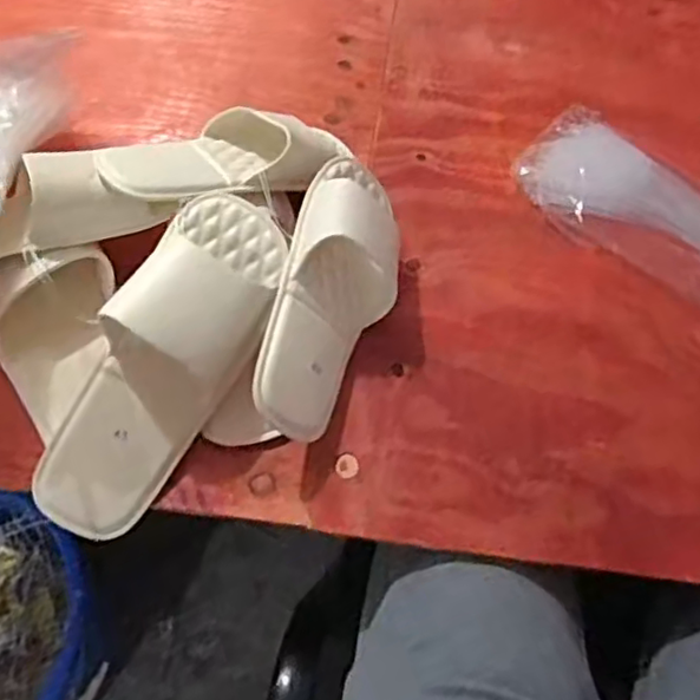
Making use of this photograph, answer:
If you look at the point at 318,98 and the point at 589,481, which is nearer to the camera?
the point at 589,481

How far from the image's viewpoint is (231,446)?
585 millimetres

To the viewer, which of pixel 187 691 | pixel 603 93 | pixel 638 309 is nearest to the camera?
pixel 638 309

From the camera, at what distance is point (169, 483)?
0.575 metres

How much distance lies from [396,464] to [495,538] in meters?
0.092

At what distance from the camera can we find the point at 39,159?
22.38 inches

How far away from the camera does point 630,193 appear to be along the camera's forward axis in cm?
66.7

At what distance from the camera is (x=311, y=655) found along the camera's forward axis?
2.148ft

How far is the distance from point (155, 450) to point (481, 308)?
297 mm

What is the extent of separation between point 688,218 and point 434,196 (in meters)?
0.247

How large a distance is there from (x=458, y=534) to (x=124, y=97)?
0.575 metres

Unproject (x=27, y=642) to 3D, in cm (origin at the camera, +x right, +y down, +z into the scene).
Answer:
(-35.2, 31.0, 85.6)

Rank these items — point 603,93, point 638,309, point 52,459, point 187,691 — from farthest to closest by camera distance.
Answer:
1. point 187,691
2. point 603,93
3. point 638,309
4. point 52,459

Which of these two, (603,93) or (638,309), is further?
(603,93)

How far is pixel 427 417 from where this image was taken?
0.593 meters

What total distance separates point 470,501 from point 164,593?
0.598 m

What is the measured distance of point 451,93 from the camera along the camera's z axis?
0.748 meters

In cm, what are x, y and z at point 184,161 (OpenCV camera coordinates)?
(-15.0, -17.3, 61.9)

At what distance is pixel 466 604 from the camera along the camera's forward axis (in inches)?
21.06

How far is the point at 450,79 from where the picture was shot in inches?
29.72

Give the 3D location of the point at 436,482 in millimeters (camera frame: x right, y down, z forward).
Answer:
(68, 98, 573)

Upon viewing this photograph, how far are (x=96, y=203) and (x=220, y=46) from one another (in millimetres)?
317

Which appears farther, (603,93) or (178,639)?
(178,639)
